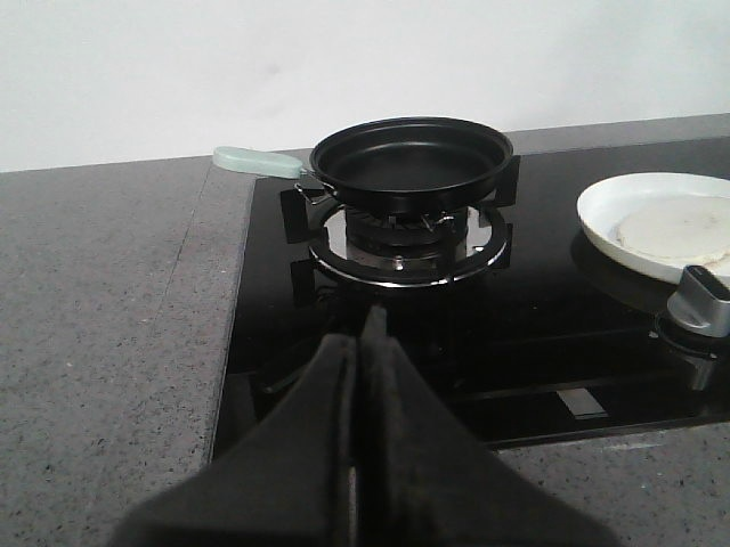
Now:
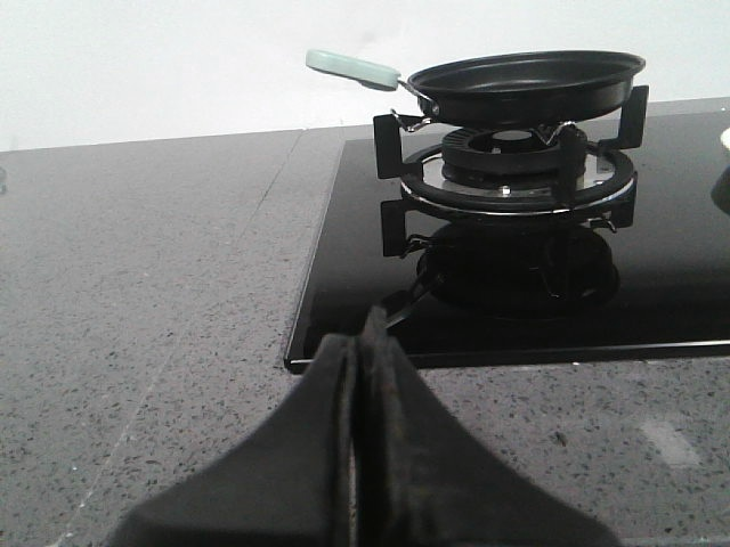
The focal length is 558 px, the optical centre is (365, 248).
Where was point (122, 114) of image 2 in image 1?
[21, 144]
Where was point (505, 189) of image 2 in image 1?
[399, 259]
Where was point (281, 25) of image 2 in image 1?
[184, 59]
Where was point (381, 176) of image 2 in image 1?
[289, 241]
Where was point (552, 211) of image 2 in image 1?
[437, 282]
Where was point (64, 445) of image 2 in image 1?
out of view
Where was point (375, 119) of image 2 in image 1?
[282, 194]
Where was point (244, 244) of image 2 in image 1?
[162, 322]
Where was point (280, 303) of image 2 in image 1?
[200, 398]
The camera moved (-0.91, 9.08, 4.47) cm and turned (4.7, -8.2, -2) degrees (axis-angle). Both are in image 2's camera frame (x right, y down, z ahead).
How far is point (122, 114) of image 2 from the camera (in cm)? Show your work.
Match in image 1: (21, 144)
Lens distortion: small
Corrected for the turn = (21, 144) rotated by (-4.7, 8.2, 2) degrees = (129, 187)
Shift in y = 187 − 114 = 73 px
Pixels from centre = 187 − 248 = -61 px
Depth = (focal length × move down − pixels from centre × move ahead) / shift = (558 × 9.08 − (-61) × 4.47) / 73 = (5066.64 − (-272.67)) / 73 = 5339.31 / 73 = 73.1 cm
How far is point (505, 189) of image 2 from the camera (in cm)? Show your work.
Match in image 1: (399, 259)
Lens distortion: small
Corrected for the turn = (399, 259) rotated by (-4.7, 8.2, 2) degrees = (480, 308)
Shift in y = 308 − 189 = 119 px
Pixels from centre = 308 − 248 = 60 px
Depth = (focal length × move down − pixels from centre × move ahead) / shift = (558 × 9.08 − 60 × 4.47) / 119 = (5066.64 − 268.2) / 119 = 4798.44 / 119 = 40.3 cm
